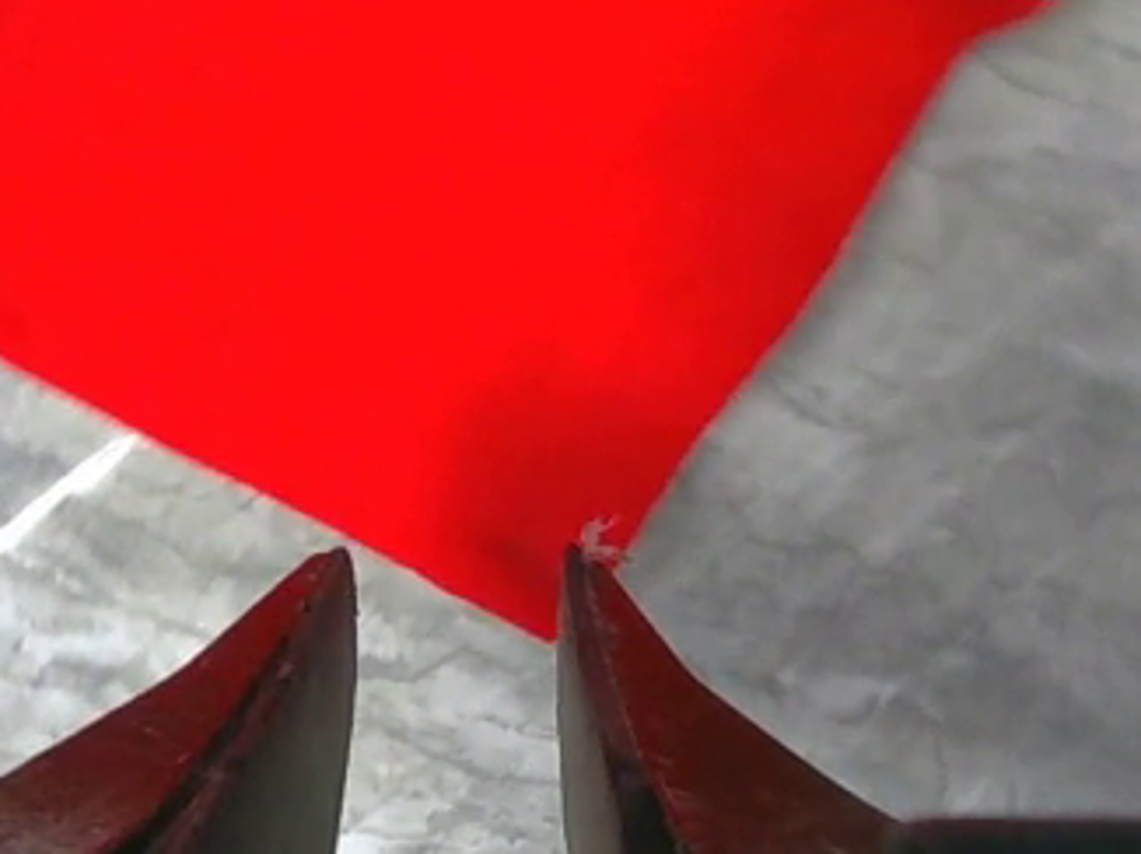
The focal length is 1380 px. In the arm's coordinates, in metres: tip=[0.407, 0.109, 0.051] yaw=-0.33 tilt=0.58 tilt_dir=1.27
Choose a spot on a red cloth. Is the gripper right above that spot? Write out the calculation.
Red cloth: pixel (369, 26)
Where the gripper would land: (467, 487)
Offset right in the image ~ -0.011 m
Offset up in the image ~ 0.057 m
Image right, in the arm's axes = (cos(yaw), sin(yaw)) = (cos(-0.33), sin(-0.33)) = (0.946, -0.324)
Image up, in the arm's axes = (-sin(yaw), cos(yaw)) = (0.324, 0.946)
Move = offset right * image right + offset up * image up = -0.011 * (0.946, -0.324) + 0.057 * (0.324, 0.946) = (0.008, 0.057) m
Target = tip + move = (0.407, 0.109) + (0.008, 0.057) = (0.415, 0.166) m
Distance to move = sqrt(0.008**2 + 0.057**2) = 0.058 m
Lined up (within 0.02 m)? 0.058 >= 0.02, so no
